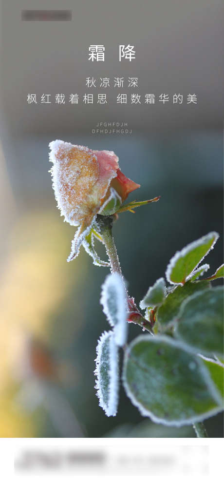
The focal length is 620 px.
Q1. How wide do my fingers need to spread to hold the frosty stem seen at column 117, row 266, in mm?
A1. About 3 millimeters

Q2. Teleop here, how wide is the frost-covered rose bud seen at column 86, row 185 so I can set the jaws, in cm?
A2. About 2.9 centimeters

